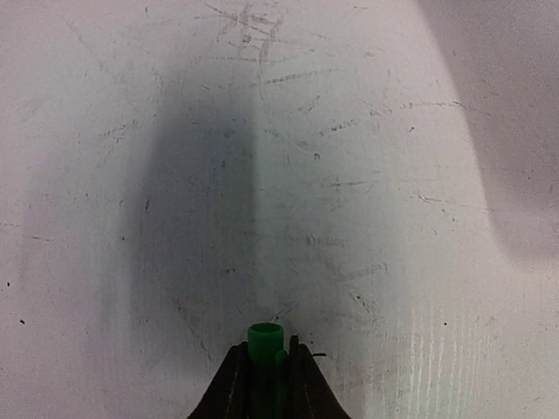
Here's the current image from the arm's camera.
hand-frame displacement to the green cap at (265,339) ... 0.2 centimeters to the left, 1.6 centimeters up and 0.5 centimeters back.
